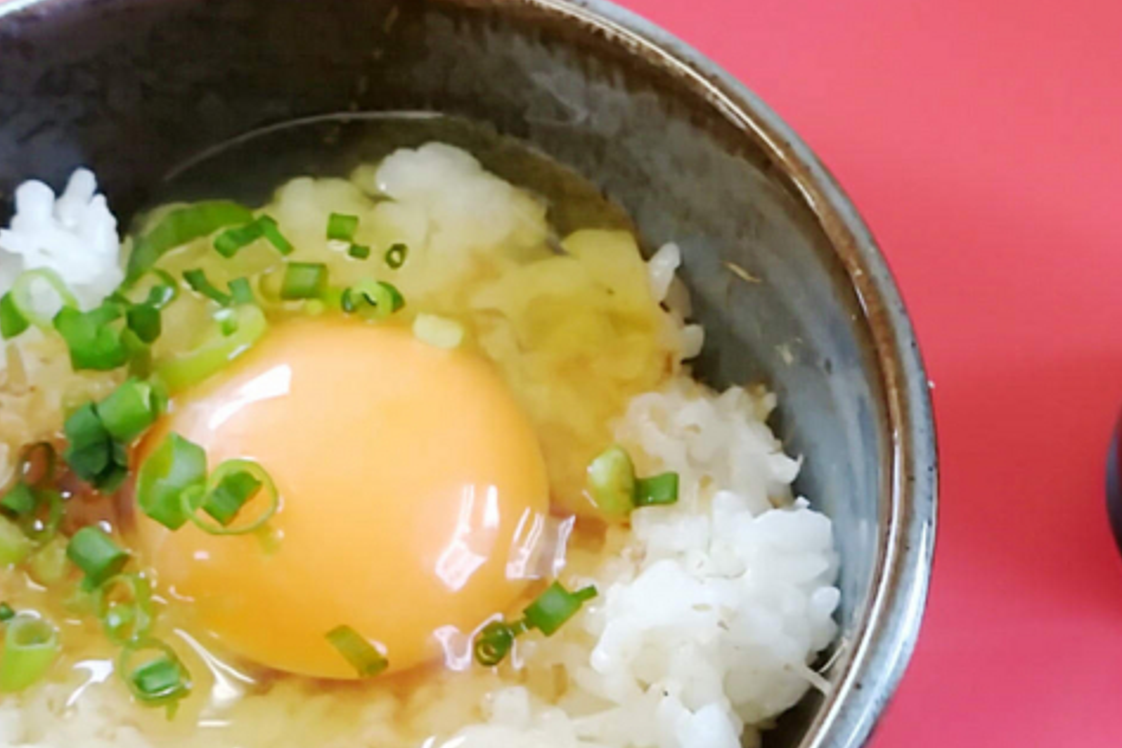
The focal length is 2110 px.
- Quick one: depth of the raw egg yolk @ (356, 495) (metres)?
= 0.214
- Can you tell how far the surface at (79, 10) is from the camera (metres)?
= 0.207
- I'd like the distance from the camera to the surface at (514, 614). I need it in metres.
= 0.222
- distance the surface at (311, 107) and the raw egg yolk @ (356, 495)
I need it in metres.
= 0.043
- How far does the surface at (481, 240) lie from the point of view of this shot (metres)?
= 0.227
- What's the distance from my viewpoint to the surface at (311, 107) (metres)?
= 0.225
